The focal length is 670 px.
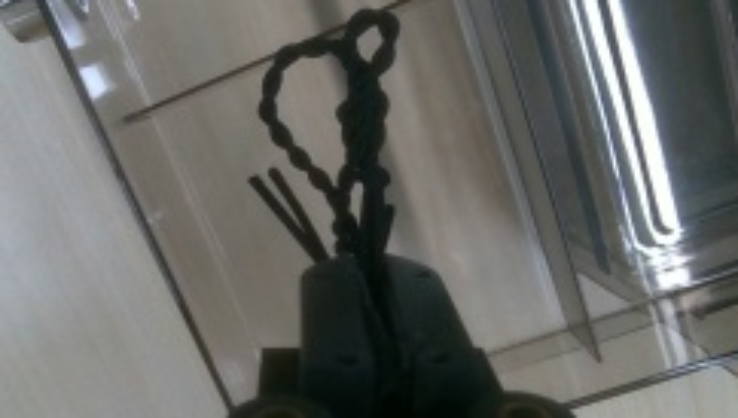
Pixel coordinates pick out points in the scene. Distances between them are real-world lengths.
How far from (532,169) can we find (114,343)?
143 mm

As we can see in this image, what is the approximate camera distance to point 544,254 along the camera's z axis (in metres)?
0.215

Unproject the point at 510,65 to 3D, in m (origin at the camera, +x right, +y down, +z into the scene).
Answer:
(0.040, -0.041, 0.202)

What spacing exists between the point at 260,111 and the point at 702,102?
0.425 ft

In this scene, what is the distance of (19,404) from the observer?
0.682 ft

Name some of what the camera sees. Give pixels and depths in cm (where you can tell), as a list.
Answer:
- box [608,99]: 20.6 cm
- black twisted wire tie [352,114]

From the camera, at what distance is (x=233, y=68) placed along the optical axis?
0.194 m

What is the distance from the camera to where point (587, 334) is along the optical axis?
22.2 centimetres

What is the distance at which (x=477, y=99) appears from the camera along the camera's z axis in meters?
0.203

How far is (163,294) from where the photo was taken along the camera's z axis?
20.5cm

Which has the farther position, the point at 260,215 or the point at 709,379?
the point at 709,379

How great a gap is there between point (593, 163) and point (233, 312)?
0.121m

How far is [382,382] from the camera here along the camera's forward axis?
0.083 metres

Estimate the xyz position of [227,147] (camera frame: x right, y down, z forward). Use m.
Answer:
(-0.043, -0.018, 0.198)

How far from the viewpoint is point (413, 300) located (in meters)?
0.094

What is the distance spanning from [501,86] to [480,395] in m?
0.140

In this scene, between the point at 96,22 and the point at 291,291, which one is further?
the point at 291,291

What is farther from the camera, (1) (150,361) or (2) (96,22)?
(1) (150,361)
